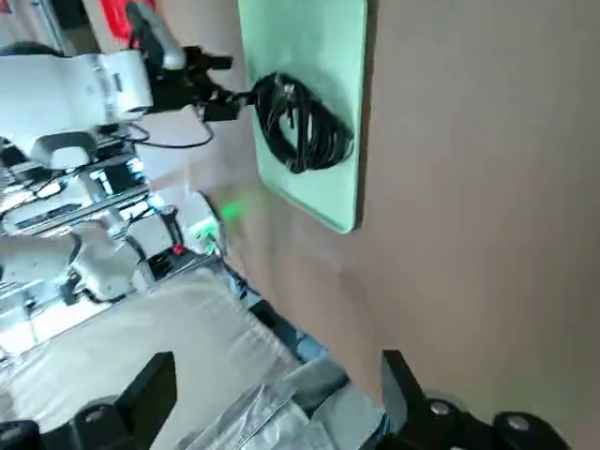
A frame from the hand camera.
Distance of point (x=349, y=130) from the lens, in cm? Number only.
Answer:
52.1
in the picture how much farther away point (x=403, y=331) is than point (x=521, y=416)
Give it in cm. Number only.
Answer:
54.6
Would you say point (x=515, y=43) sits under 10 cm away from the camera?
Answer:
No
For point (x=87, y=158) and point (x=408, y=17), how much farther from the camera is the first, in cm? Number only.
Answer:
11.4
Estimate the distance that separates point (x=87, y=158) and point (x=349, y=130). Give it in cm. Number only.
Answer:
36.9
